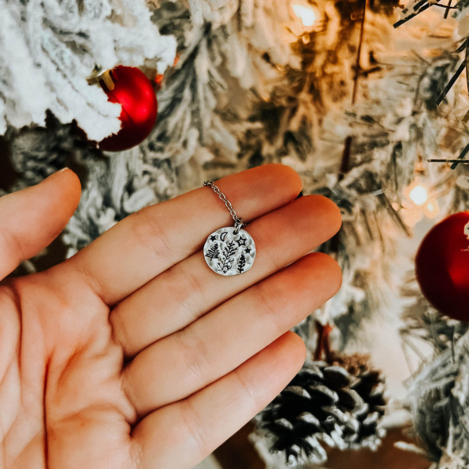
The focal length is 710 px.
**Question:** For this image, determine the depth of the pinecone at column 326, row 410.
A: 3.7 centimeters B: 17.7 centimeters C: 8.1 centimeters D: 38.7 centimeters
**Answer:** D

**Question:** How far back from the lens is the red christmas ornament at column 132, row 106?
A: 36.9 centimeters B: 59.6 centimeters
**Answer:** A

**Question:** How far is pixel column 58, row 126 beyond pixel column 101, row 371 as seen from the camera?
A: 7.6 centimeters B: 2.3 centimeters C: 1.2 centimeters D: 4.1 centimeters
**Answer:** A

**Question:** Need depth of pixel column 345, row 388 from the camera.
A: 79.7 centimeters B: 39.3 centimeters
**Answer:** B

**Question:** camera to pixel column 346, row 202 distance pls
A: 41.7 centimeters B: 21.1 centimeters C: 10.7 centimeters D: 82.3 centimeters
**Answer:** A

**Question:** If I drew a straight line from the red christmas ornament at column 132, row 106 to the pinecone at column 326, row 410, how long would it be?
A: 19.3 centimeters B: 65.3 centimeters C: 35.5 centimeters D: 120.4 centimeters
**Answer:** A

